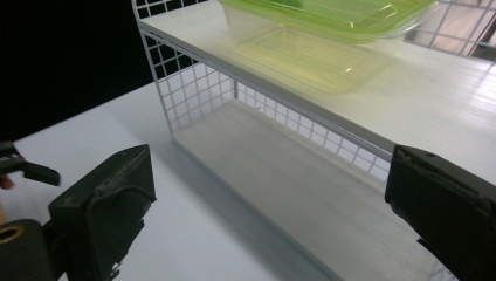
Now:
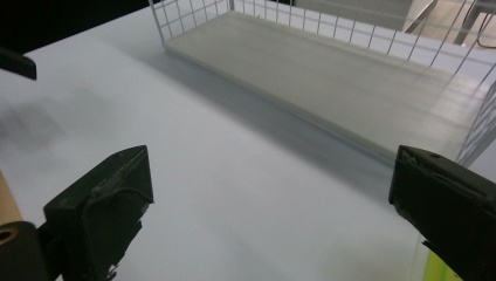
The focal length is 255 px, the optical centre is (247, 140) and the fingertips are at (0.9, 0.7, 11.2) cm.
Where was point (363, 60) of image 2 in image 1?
[348, 178]
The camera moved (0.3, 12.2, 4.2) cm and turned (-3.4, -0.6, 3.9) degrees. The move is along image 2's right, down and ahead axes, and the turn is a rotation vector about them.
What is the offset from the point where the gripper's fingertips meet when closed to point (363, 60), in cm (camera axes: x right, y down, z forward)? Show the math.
In image 1: (348, 178)
Lens distortion: small
With the camera's turn undone = (348, 178) rotated by (3.4, 0.6, -3.9) degrees = (352, 156)
Disparity in y = 156 - 60 = 96 px
Pixels from centre = 156 - 140 = 16 px
Depth = (focal length * move down - pixels from centre * move ahead) / disparity = (255 * 12.2 - 16 * 4.2) / 96 = (3111 - 67.2) / 96 = 3043.8 / 96 = 31.7 cm
Right of the camera = (x - centre x) * depth / focal length = (363 - 247) * 31.7 / 255 = 14.4 cm
Down from the camera = (y - centre y) * depth / focal length = (60 - 140) * 31.7 / 255 = -9.9 cm
From the fingertips = (right, down, depth) - fingertips = (14.4, -9.9, 31.7) - (0.9, 0.7, 11.2) = (13.5, -10.6, 20.5) cm
Is that point where the fingertips would close? no
